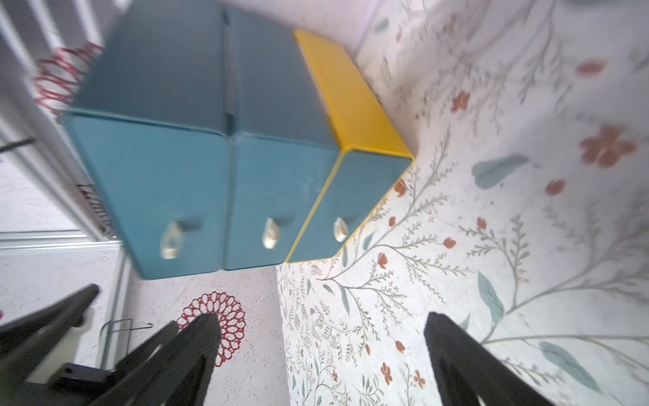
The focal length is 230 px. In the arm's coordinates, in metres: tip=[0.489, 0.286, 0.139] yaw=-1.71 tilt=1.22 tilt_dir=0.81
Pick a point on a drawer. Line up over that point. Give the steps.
Drawer: pixel (157, 168)
Where the gripper would land: (496, 295)
Offset right in the image ≈ -0.056 m
Offset up in the image ≈ 0.069 m
Image right, in the arm's axes = (cos(yaw), sin(yaw)) = (cos(-1.71), sin(-1.71)) = (-0.139, -0.990)
Image up, in the arm's axes = (-sin(yaw), cos(yaw)) = (0.990, -0.139)
Move = offset right · image right + offset up · image up = -0.056 · (-0.139, -0.990) + 0.069 · (0.990, -0.139) = (0.076, 0.046) m
Goal = tip + move = (0.489, 0.286) + (0.076, 0.046) = (0.565, 0.332) m
Distance to move = √(0.076² + 0.046²) = 0.089 m
Lined up before moving (within 0.02 m)? 0.089 ≥ 0.02, so no
